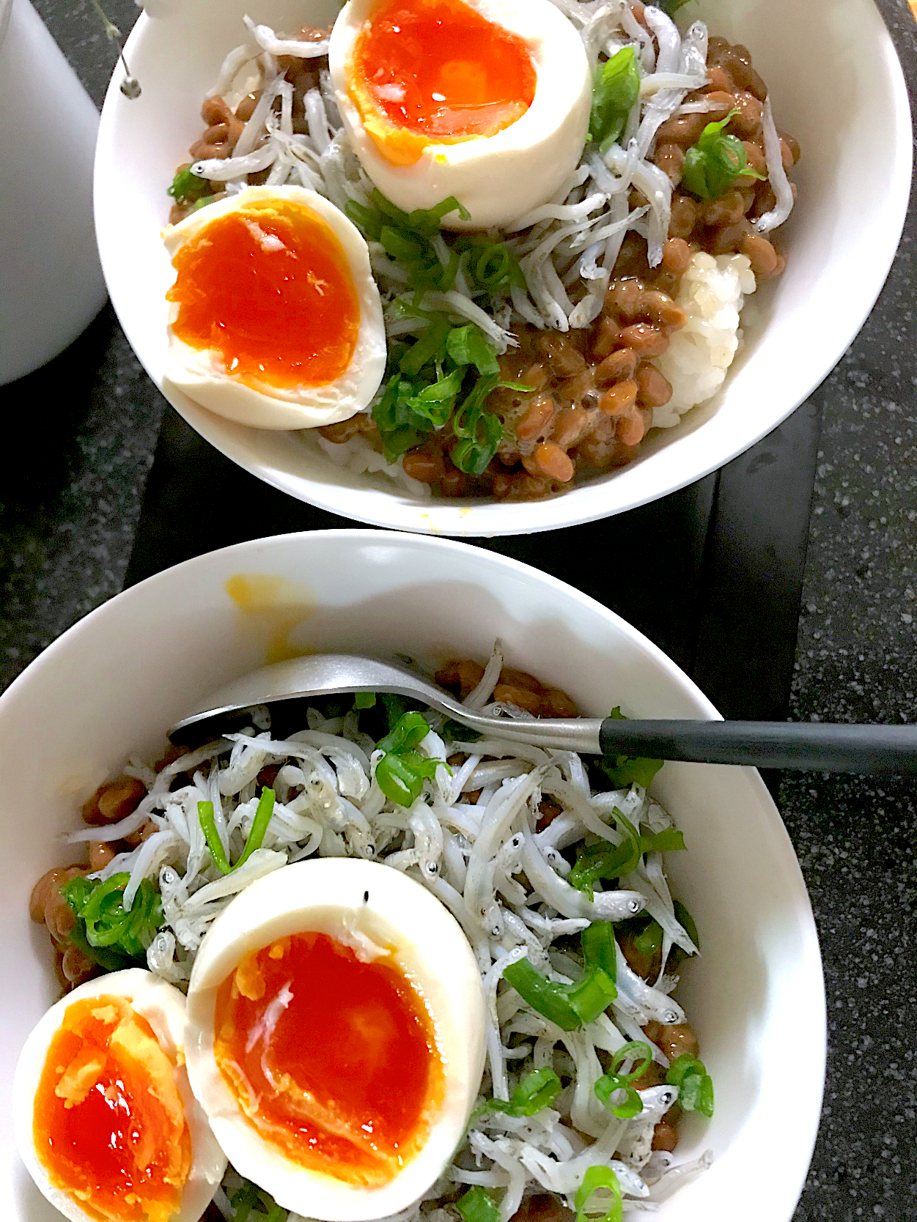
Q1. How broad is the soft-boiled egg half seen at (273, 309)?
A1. 43 millimetres

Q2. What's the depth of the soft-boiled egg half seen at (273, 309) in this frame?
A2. 296 millimetres

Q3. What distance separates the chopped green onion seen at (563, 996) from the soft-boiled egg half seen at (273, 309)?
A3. 145 millimetres

